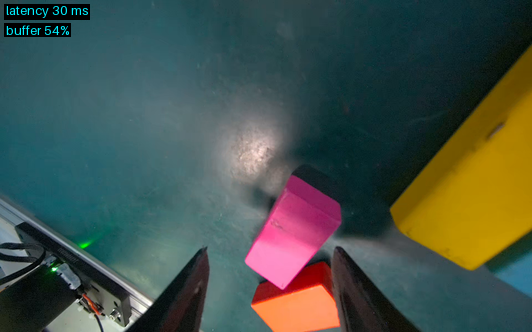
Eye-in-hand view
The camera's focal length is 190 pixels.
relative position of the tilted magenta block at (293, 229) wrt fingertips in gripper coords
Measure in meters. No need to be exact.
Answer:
0.01m right; 0.02m up; 0.01m forward.
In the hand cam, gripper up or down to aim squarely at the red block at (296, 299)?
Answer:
Down.
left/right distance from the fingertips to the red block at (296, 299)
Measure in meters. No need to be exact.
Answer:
0.02m right.
